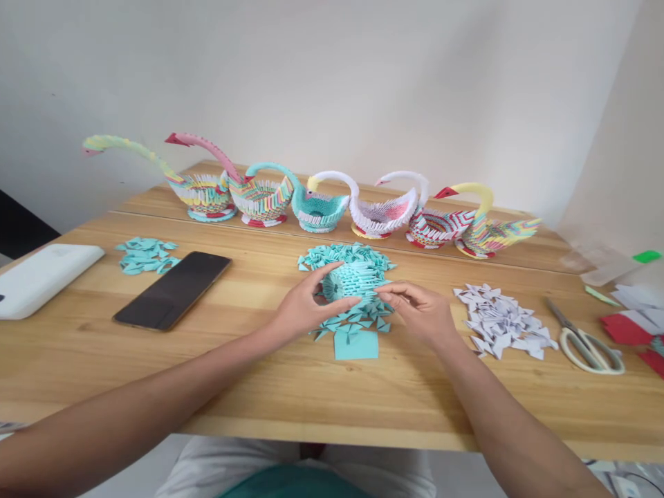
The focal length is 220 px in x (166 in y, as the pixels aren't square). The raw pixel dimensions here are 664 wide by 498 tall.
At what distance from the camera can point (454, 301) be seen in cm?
40.5

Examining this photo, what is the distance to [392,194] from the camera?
0.675 m

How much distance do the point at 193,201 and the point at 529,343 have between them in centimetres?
69.5

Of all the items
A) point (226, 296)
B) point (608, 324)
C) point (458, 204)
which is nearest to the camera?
point (226, 296)

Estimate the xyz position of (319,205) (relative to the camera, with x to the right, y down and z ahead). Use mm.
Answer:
(-29, -137, 519)

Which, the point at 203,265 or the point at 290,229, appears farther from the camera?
the point at 290,229

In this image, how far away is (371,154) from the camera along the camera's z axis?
27.58 inches

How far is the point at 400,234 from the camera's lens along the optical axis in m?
0.547

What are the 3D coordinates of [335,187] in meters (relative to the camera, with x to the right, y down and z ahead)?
(0.011, -0.246, 0.649)

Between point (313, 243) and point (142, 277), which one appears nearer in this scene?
point (142, 277)

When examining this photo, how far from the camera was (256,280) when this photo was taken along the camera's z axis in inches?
15.16

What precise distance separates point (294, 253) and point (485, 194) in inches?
16.13

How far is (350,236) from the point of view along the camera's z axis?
20.10 inches

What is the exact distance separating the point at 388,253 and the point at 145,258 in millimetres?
463

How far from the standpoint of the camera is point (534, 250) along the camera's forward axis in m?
0.595

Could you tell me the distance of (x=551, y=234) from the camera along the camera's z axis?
0.678 meters

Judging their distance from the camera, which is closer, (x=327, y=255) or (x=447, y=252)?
(x=327, y=255)

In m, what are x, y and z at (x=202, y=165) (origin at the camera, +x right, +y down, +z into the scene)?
(-0.394, -0.340, 0.685)

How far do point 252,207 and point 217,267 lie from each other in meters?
0.170

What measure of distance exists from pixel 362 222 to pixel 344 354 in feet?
1.027

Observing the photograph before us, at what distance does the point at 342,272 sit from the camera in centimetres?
28.2

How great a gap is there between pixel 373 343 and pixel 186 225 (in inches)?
18.97

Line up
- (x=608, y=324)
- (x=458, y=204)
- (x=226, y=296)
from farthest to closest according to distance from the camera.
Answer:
(x=458, y=204), (x=608, y=324), (x=226, y=296)
